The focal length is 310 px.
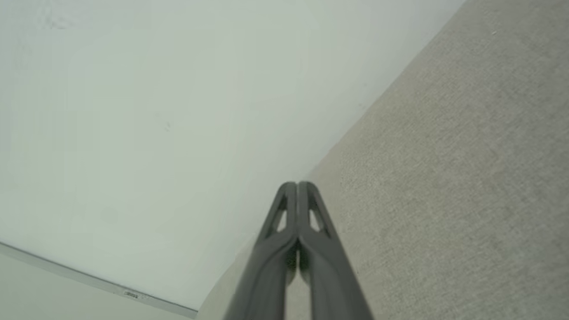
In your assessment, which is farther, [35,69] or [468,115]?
[35,69]

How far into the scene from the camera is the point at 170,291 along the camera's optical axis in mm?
1016

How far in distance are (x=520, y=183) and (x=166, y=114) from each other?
0.618 metres

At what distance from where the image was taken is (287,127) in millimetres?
647

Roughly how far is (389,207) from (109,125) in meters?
0.626

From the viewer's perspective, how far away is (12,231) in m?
0.874

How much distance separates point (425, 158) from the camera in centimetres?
25.6

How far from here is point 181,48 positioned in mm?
575

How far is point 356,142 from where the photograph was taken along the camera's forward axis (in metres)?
0.400

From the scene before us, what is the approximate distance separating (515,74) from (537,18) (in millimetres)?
50

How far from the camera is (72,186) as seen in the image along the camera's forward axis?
0.774 meters

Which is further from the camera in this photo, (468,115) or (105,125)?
(105,125)

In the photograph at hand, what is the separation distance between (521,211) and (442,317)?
7.7 cm

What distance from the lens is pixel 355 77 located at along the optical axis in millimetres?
582

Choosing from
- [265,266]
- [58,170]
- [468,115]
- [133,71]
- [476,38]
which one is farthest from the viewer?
[58,170]

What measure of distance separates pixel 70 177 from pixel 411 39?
0.812 meters

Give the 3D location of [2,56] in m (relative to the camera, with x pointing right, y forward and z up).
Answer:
(-0.536, 0.591, 0.197)

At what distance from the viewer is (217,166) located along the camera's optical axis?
2.349 ft

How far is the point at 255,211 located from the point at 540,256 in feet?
2.207

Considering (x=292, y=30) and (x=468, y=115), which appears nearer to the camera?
(x=468, y=115)

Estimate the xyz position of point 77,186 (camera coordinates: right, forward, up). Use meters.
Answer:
(-0.512, 0.773, -0.066)

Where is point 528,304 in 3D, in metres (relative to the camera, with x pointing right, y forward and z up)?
(0.121, 0.143, -0.071)

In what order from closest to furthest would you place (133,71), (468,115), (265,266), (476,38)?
1. (265,266)
2. (468,115)
3. (476,38)
4. (133,71)
